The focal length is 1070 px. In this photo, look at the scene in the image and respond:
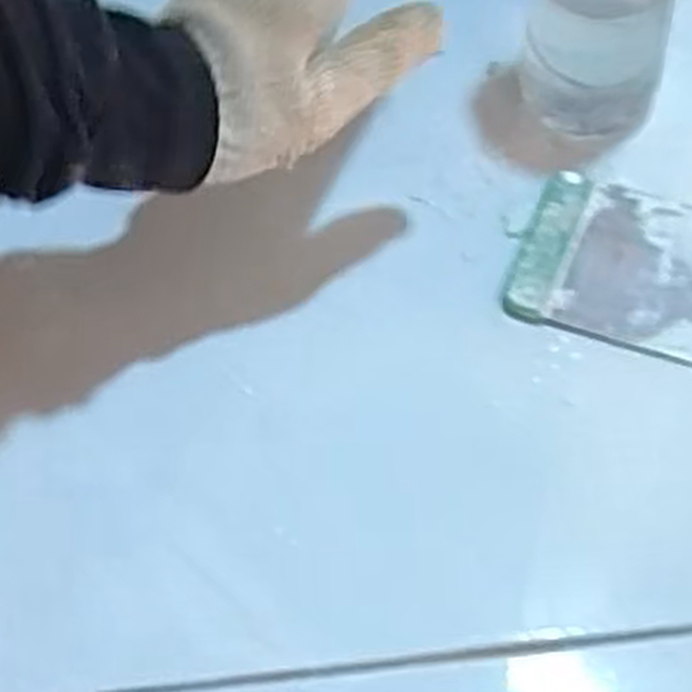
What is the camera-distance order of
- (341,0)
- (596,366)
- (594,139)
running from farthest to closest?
(594,139) > (596,366) > (341,0)

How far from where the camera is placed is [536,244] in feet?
1.57

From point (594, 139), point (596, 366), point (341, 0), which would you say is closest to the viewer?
point (341, 0)

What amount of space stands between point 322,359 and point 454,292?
2.58 inches

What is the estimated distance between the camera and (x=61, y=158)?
362 millimetres

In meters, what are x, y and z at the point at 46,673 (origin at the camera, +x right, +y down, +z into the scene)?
(-0.116, 0.127, 0.402)

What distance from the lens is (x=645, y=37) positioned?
1.570ft

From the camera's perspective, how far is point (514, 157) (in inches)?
20.17

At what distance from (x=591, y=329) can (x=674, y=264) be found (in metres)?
0.05

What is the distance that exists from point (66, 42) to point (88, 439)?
17.7cm

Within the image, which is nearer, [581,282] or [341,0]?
[341,0]

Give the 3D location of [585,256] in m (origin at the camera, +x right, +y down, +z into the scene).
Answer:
(0.103, -0.038, 0.474)

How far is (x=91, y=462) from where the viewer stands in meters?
0.45

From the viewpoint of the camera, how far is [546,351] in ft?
1.50

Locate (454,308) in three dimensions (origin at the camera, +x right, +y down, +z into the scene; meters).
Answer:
(0.047, -0.016, 0.472)

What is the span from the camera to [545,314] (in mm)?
461

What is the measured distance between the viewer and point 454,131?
523 mm

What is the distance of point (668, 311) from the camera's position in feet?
1.50

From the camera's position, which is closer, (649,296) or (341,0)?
(341,0)

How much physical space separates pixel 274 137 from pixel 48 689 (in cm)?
22.6

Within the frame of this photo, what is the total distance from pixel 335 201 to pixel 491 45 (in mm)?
123

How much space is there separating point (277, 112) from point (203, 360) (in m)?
0.13

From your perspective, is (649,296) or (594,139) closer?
(649,296)
